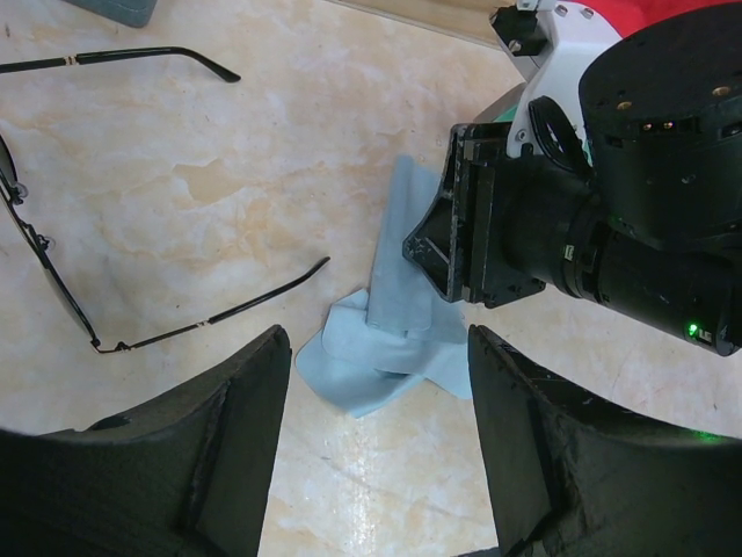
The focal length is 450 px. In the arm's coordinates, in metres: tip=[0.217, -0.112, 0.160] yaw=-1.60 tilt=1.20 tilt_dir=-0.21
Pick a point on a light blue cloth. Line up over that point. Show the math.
Light blue cloth: at (395, 337)
Where the gripper would land: (282, 373)
Gap right in the picture ≈ 0.079 m
Gap up in the picture ≈ 0.027 m
Picture right, in the arm's axes = (cos(yaw), sin(yaw)) = (cos(-1.60), sin(-1.60)) = (-0.029, -1.000)
Picture up, in the arm's axes = (-sin(yaw), cos(yaw)) = (1.000, -0.029)
Move = gap right · picture right + gap up · picture up = 0.079 · (-0.029, -1.000) + 0.027 · (1.000, -0.029) = (0.025, -0.080) m
Goal = tip + move = (0.217, -0.112) + (0.025, -0.080) = (0.242, -0.192) m
Length of the move = √(0.025² + (-0.080)²) = 0.084 m
Already lined up (within 0.02 m)? 0.084 ≥ 0.02, so no
